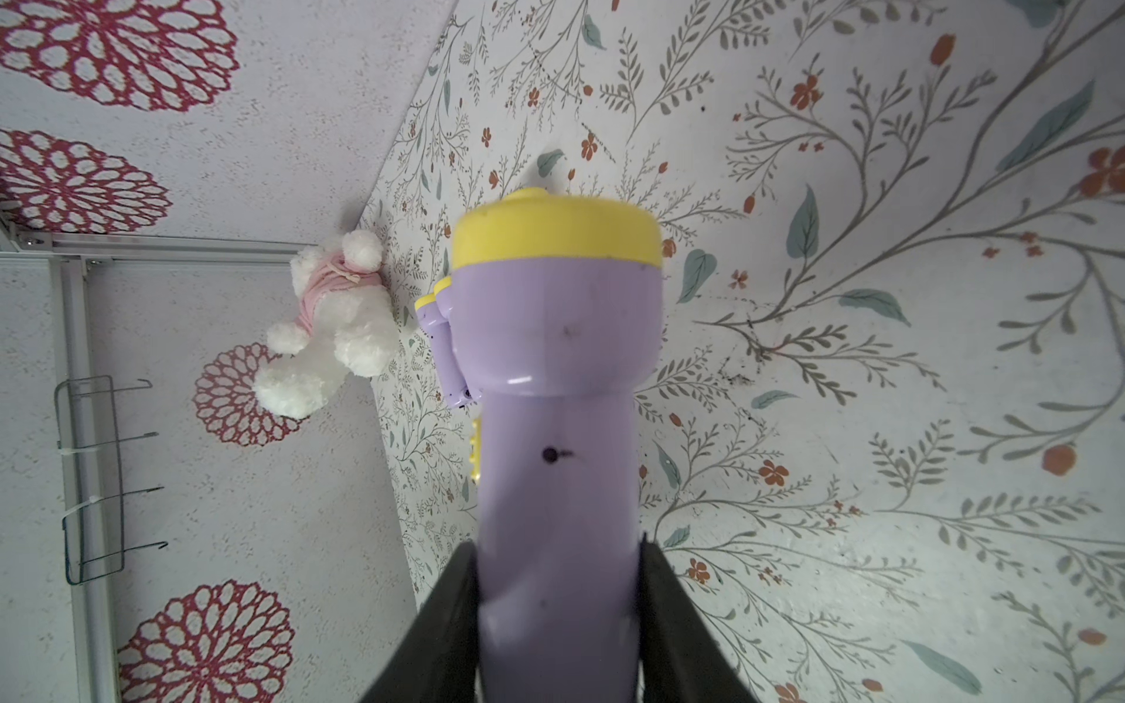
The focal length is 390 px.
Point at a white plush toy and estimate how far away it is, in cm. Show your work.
Pixel: (341, 338)
Edge pixels: (307, 415), (367, 231)
Size in the image = sqrt((367 - 307)^2 + (415 - 231)^2) = 194 px
Physical size ≈ 25.4 cm
Distance = focal length * physical size / size in the image = 390 * 25.4 / 194 = 51.1 cm
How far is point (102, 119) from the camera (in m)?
0.441
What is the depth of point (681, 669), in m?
0.061
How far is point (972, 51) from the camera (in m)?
0.150
